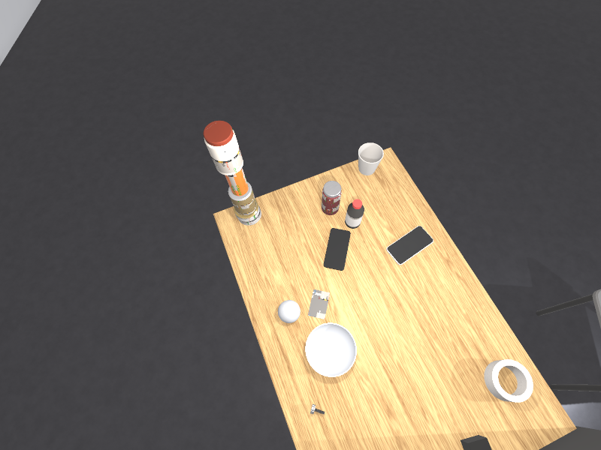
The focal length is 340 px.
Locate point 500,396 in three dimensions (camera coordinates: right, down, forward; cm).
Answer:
(54.5, 46.8, 93.4)

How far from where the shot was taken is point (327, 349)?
40.48 inches

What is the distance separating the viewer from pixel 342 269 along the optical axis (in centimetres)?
112.5

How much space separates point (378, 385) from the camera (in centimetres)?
98.7

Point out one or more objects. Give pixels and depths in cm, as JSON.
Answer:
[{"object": "phone", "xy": [409, 245], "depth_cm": 115.4}, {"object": "cup", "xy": [370, 156], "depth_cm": 127.6}, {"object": "card", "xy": [318, 304], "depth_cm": 108.8}]

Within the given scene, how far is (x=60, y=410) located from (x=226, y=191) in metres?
1.523

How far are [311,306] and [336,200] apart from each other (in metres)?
0.350

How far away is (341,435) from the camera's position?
0.939 metres

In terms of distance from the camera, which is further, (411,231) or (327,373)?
(411,231)

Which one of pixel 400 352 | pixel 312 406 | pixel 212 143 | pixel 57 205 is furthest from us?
pixel 57 205

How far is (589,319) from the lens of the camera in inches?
75.90

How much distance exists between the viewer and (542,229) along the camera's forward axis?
2163 millimetres

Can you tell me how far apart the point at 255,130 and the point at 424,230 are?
5.675 ft

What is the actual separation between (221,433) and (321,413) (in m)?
1.066

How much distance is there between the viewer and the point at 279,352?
3.386 feet

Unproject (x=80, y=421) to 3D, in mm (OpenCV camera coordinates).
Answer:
(-1143, 1026, 1783)

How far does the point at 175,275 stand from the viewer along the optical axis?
6.887ft

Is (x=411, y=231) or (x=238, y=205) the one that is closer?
(x=238, y=205)
